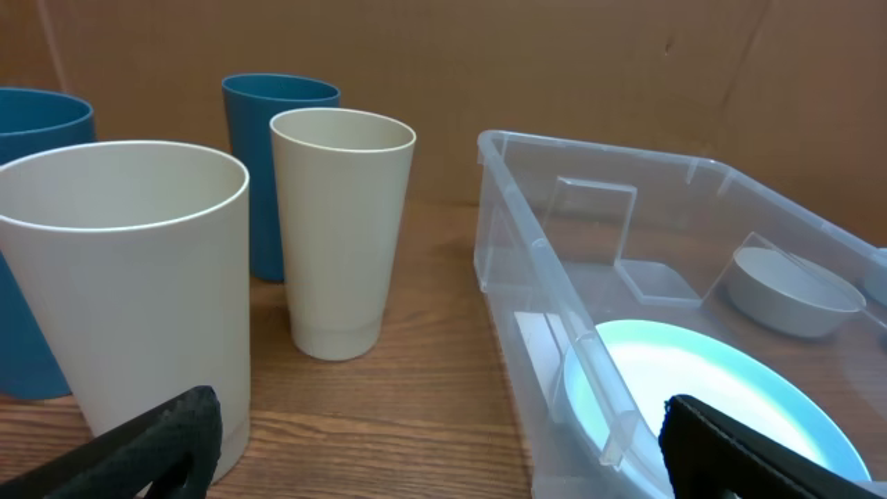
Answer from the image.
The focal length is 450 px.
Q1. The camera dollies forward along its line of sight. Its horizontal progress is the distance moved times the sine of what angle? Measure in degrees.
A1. 61 deg.

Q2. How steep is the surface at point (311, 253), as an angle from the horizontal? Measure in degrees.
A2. 85 deg.

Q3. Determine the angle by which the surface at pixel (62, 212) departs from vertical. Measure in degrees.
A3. 11 deg.

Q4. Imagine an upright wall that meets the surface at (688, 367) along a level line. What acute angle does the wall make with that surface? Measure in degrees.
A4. 75 deg.

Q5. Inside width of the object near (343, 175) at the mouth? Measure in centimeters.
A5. 8.5 centimetres.

